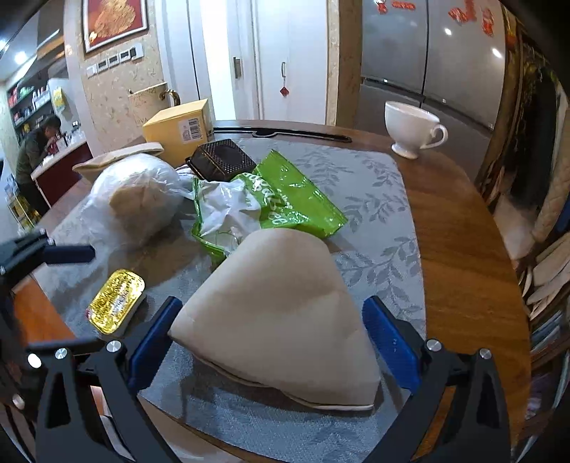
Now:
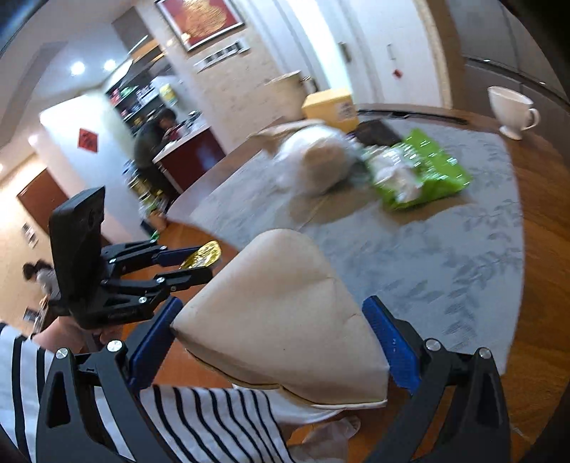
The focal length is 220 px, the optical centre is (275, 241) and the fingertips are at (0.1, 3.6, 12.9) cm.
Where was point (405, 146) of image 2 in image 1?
[253, 176]
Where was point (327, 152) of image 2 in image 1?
[138, 194]
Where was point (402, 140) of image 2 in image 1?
[254, 167]
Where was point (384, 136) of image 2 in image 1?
[231, 161]
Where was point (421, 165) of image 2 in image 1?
[274, 202]
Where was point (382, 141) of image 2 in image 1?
[226, 169]
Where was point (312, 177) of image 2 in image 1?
[124, 227]
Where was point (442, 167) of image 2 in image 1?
[305, 205]
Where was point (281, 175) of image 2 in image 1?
[93, 223]
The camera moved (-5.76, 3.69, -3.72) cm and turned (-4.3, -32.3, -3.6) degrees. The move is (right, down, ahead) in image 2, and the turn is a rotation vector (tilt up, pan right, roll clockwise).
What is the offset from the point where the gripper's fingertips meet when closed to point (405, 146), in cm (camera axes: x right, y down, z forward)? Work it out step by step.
Match in image 1: (253, 176)
Lens distortion: too large to triangulate
Estimated depth ≈ 17.7 cm
Right of the camera ≈ 13.1 cm
Down from the camera ≈ -9.6 cm
From the fingertips = (right, down, depth) - fingertips = (13.1, -9.6, 17.7) - (0.1, 3.6, 12.9) = (13.0, -13.2, 4.8) cm
Between the fingers? no
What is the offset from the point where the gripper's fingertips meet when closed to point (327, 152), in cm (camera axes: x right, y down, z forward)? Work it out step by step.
Match in image 1: (138, 194)
Lens distortion: too large to triangulate
Estimated depth ≈ 19.0 cm
Right of the camera ≈ 4.9 cm
Down from the camera ≈ -8.3 cm
From the fingertips = (right, down, depth) - fingertips = (4.9, -8.3, 19.0) - (0.1, 3.6, 12.9) = (4.8, -11.9, 6.1) cm
Between the fingers? no
